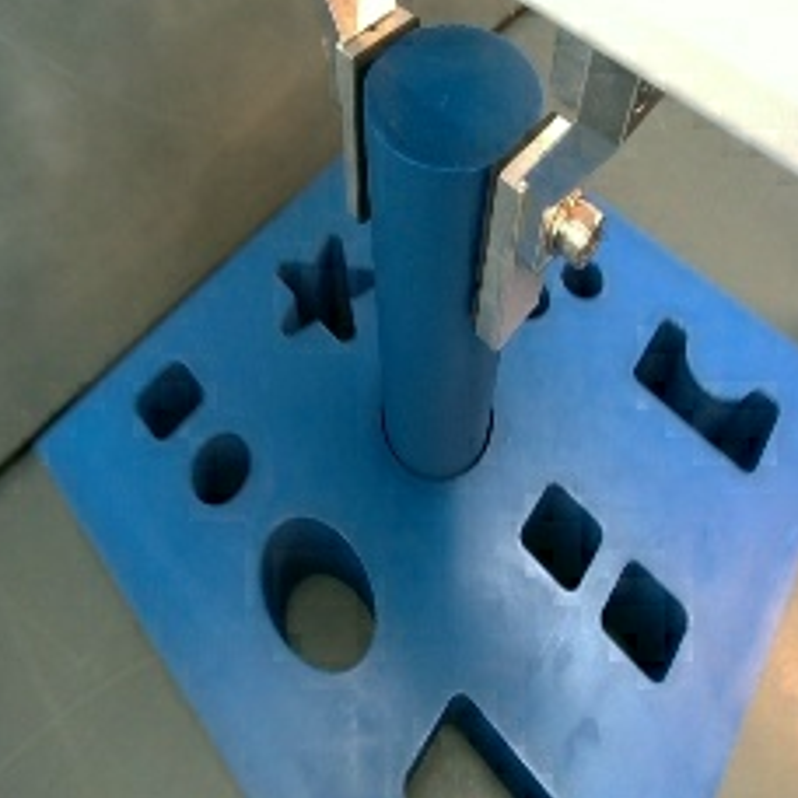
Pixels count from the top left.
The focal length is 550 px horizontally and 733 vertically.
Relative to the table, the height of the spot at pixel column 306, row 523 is 4.5 centimeters.
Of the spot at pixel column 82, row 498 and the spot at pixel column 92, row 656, the spot at pixel column 92, row 656 is lower.
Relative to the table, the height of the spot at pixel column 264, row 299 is 5.0 centimeters.
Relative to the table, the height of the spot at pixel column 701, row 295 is 4.9 centimeters.
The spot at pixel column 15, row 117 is 6.7 centimeters above the table.
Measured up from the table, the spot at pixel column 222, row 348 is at 5.0 centimeters.
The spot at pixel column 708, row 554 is 4.8 centimeters above the table.
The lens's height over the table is 23.3 centimeters.
